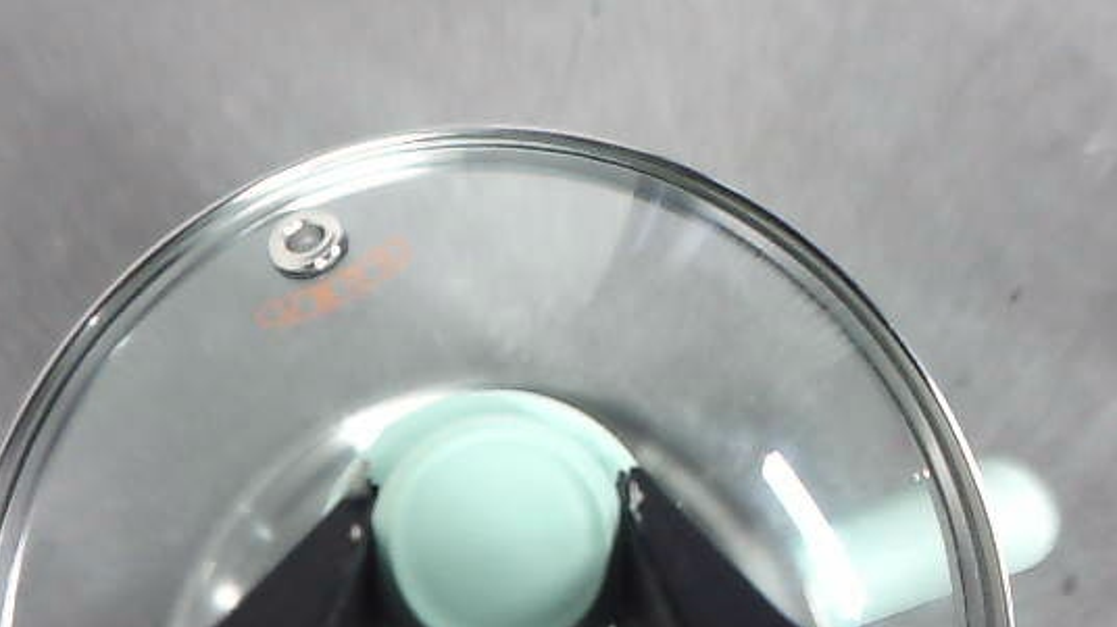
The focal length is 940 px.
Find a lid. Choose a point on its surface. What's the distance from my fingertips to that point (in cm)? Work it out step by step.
Where the fingertips would meet: pixel (506, 507), depth ≈ 12.3 cm
Lid: pixel (176, 405), depth ≈ 16.4 cm
Ahead = object depth − fingertip depth = 16.4 − 12.3 = 4.1 cm
Right of the fingertips ≈ -5.7 cm
Down from the fingertips ≈ -0.8 cm
Straight-line distance = √(ahead² + right² + down²) = √(4.1² + (-5.7)² + (-0.8)²) = 7.1 cm
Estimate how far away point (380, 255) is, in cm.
17.5
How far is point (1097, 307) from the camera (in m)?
0.43
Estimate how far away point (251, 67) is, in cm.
46.5
